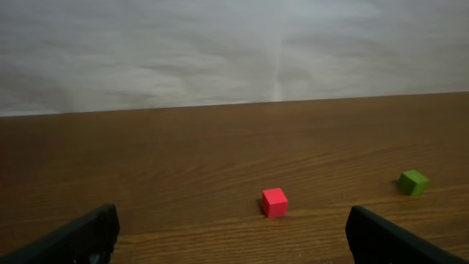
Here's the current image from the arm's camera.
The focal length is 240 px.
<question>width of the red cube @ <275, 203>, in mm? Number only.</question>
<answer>34</answer>
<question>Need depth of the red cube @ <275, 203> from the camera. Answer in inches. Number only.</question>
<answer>12.1</answer>
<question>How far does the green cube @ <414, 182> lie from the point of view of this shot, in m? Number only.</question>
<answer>0.352</answer>
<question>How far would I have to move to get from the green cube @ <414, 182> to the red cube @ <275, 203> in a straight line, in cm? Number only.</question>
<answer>22.2</answer>
